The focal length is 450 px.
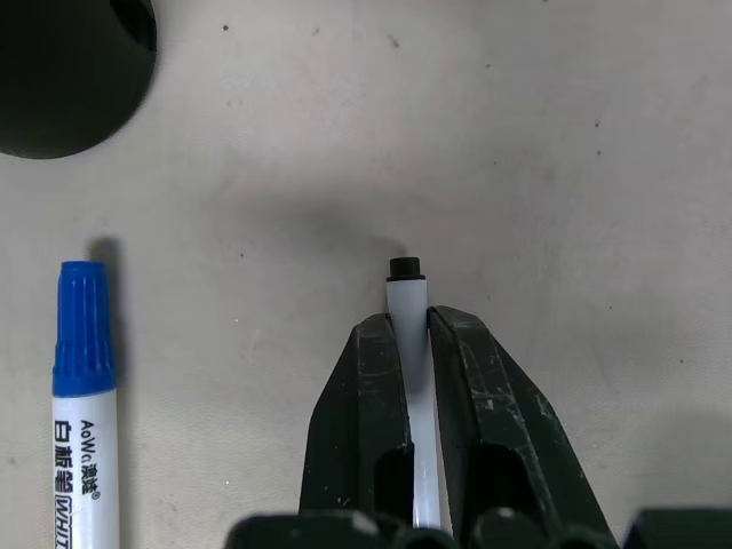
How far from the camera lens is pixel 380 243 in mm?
113

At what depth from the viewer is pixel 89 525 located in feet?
0.354

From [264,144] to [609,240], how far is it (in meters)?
0.089

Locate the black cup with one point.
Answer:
(69,71)

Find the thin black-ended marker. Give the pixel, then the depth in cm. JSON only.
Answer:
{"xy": [408, 301], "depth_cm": 11.0}

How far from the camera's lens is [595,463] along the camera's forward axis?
0.360 ft

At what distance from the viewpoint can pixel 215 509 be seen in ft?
0.382

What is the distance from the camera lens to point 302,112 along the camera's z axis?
11.6 centimetres

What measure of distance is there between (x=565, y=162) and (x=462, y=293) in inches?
1.62

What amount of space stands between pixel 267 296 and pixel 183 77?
6.3 cm

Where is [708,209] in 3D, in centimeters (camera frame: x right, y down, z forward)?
(8.3, -1.7, 10.7)

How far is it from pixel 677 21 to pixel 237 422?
0.489 ft

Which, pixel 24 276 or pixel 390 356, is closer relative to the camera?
pixel 390 356

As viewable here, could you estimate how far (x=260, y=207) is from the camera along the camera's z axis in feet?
0.381

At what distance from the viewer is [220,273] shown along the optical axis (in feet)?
0.383

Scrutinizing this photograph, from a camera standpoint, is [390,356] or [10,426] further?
[10,426]

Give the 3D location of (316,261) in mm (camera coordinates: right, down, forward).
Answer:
(-13, -4, 114)

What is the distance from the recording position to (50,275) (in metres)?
0.122
